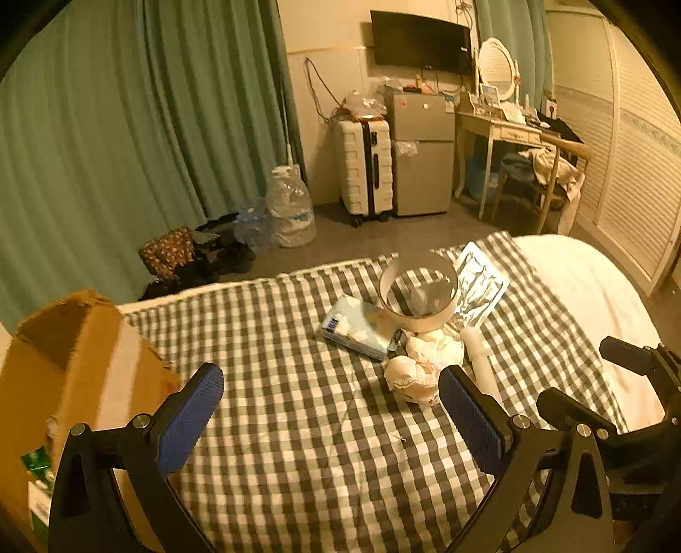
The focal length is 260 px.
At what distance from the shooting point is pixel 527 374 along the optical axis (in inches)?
7.75

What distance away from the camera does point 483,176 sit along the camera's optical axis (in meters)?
1.38

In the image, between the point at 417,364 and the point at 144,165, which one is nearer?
the point at 417,364

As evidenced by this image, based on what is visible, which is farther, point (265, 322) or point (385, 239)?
point (385, 239)

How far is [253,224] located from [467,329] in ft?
4.20

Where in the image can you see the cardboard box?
[64,369]

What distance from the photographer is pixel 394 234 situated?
139.8 cm

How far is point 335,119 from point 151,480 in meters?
1.63

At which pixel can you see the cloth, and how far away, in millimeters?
(419, 369), 186 millimeters

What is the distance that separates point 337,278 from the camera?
1.023 feet

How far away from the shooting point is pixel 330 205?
1.72 metres

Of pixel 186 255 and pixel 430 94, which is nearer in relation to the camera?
pixel 430 94

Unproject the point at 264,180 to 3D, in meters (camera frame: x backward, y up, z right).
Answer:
(-1.635, 0.752, -0.444)

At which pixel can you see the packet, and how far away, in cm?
(359,334), 23.9 cm

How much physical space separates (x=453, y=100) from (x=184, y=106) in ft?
5.30

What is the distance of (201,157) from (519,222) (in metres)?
2.17

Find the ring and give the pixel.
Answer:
[418,293]

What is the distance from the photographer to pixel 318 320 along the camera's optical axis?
0.919 feet

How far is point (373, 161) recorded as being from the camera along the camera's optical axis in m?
1.24

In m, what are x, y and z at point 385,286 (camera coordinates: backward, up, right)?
(-0.258, 0.005, 0.055)

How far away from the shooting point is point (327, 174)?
64.11 inches
